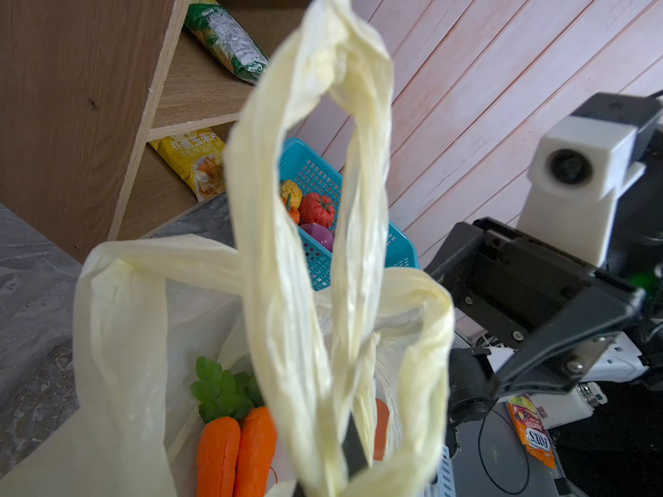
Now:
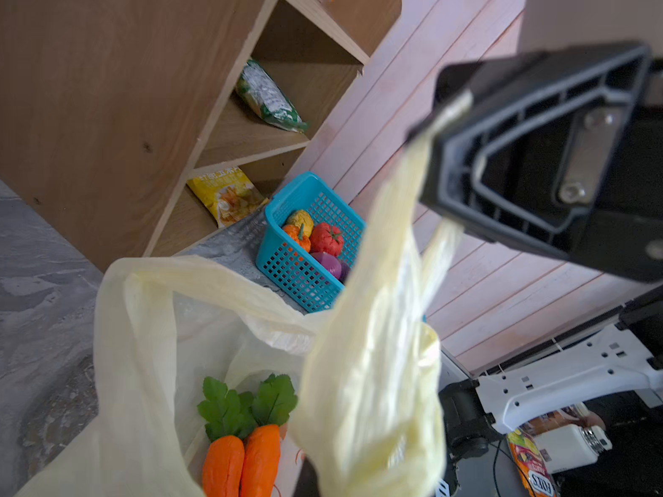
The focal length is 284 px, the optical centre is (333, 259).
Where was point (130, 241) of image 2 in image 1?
[93, 217]
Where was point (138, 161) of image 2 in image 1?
[86, 122]
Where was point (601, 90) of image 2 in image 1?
moved
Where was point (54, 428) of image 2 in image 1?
[25, 423]
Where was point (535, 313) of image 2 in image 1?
hidden
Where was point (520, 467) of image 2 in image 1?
[518, 425]
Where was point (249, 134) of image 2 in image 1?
[221, 92]
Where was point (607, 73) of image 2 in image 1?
moved
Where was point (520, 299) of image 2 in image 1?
hidden
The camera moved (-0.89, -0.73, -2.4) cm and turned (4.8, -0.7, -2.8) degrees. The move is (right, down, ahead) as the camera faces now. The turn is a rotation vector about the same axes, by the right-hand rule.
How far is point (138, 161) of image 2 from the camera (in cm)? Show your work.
Same point in image 1: (86, 122)
Lens distortion: small, but non-square pixels can throw off triangulation
Estimated depth ≈ 24.5 cm
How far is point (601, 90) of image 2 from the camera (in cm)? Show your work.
Same point in image 1: it moved, so can't triangulate
Estimated depth ≈ 8.1 cm
